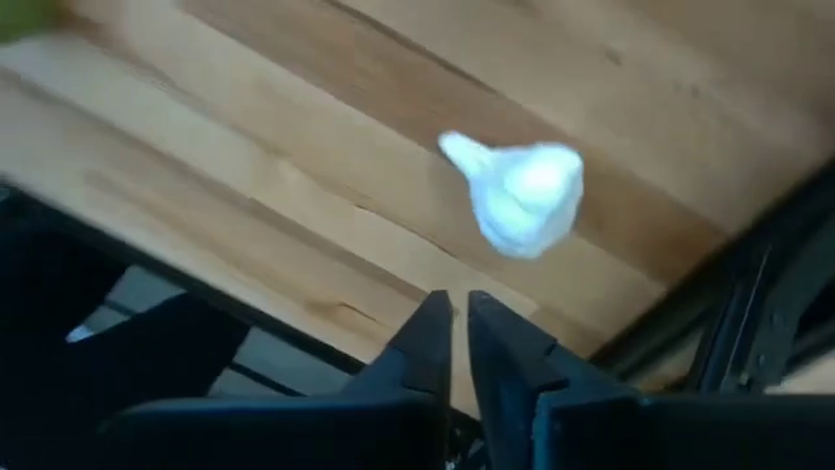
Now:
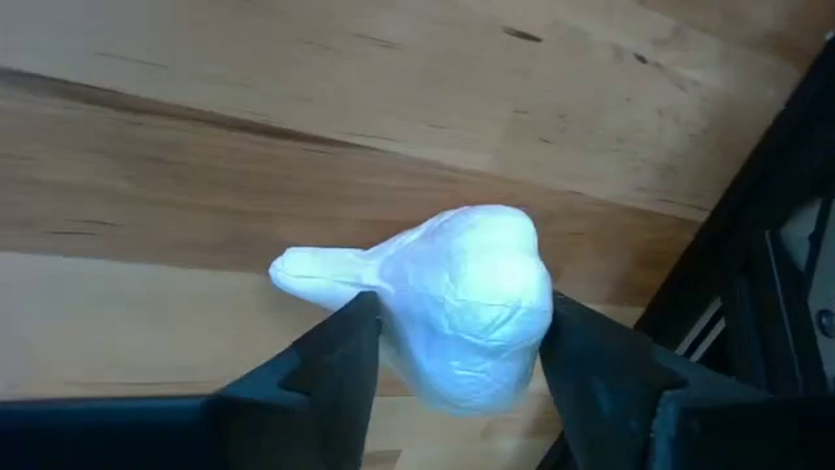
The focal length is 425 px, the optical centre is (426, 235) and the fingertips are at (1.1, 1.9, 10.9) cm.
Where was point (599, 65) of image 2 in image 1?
[661, 89]
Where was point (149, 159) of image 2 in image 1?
[400, 68]
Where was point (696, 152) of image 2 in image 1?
[733, 172]
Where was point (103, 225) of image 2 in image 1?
[360, 90]
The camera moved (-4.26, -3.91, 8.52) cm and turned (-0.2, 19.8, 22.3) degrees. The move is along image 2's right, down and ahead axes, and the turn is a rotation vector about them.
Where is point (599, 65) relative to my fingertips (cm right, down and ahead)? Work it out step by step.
In image 1: (661, 89)
Lens distortion: small
Corrected for the turn = (661, 89) rotated by (0.2, -19.8, -22.3) degrees = (434, 57)
Shift in x = 434 - 599 = -165 px
Pixels from centre = 434 - 426 = 8 px
Depth = (focal length · move right - pixels from centre · move ahead) / shift = (425 · (-4.26) - 8 · 8.52) / (-165) = (-1810.5 - 68.16) / (-165) = -1878.66 / (-165) = 11.4 cm
Right of the camera = (x - centre x) · depth / focal length = (599 - 426) · 11.4 / 425 = 4.6 cm
Down from the camera = (y - centre y) · depth / focal length = (65 - 235) · 11.4 / 425 = -4.6 cm
Offset = (right, down, depth) - fingertips = (4.6, -4.6, 11.4) - (1.1, 1.9, 10.9) = (3.5, -6.5, 0.5) cm
Between the fingers? no
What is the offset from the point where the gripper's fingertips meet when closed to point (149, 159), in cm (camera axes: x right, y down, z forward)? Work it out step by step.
In image 1: (400, 68)
Lens distortion: small
Corrected for the turn = (400, 68) rotated by (0.2, -19.8, -22.3) degrees = (174, 103)
Shift in y = 103 - 159 = -56 px
Pixels from centre = 103 - 235 = -132 px
Depth = (focal length · move down - pixels from centre · move ahead) / shift = (425 · (-3.91) - (-132) · 8.52) / (-56) = (-1661.75 - (-1124.64)) / (-56) = -537.11 / (-56) = 9.6 cm
Right of the camera = (x - centre x) · depth / focal length = (149 - 426) · 9.6 / 425 = -6.3 cm
Down from the camera = (y - centre y) · depth / focal length = (159 - 235) · 9.6 / 425 = -1.7 cm
Offset = (right, down, depth) - fingertips = (-6.3, -1.7, 9.6) - (1.1, 1.9, 10.9) = (-7.4, -3.6, -1.3) cm
Between the fingers? no
